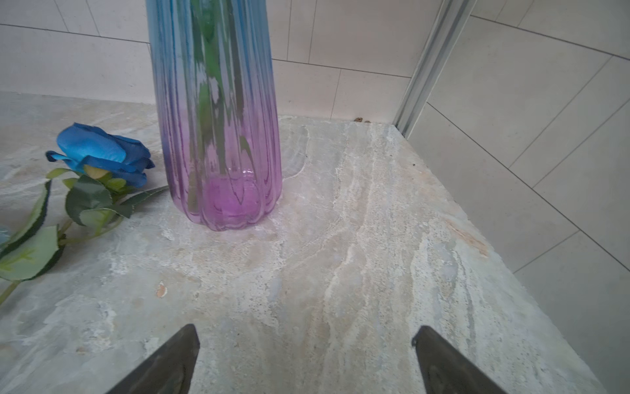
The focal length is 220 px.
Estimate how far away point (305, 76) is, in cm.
38.7
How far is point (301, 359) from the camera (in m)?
0.15
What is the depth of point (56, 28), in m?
0.30
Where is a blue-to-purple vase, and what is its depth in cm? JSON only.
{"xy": [218, 136], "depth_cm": 16.6}
